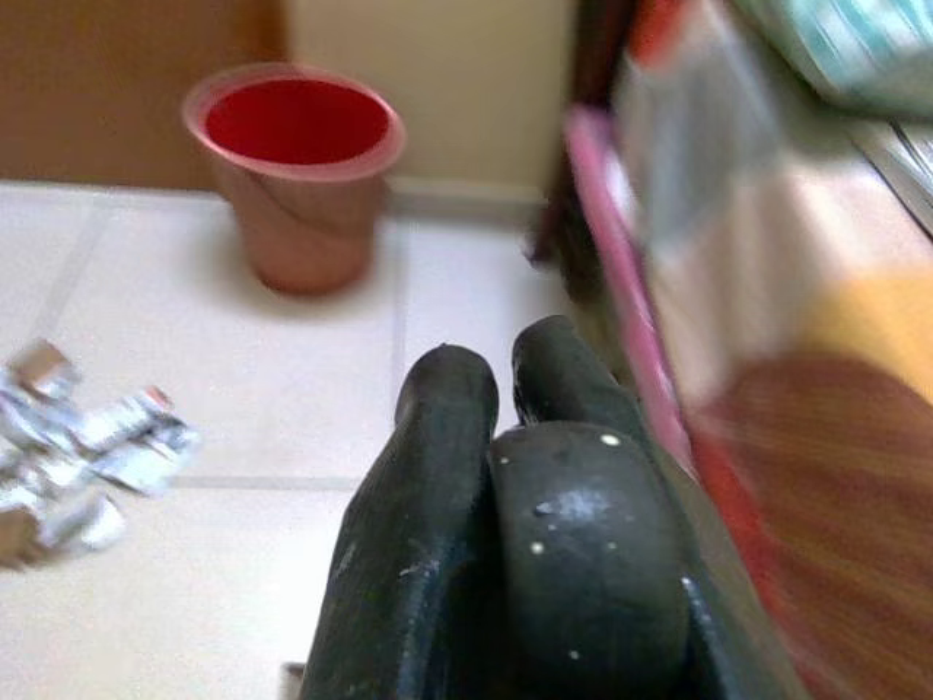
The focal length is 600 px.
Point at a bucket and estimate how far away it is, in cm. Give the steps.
Pixel: (312, 210)
Opposite edges: (266, 64), (363, 274)
Apparent size = √((363 − 266)² + (274 − 64)²) = 231 px
Physical size ≈ 35.3 cm
Distance = focal length × physical size / apparent size = 600 × 35.3 / 231 = 91.7 cm
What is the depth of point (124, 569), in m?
0.730
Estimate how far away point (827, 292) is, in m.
0.427
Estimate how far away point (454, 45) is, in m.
0.925
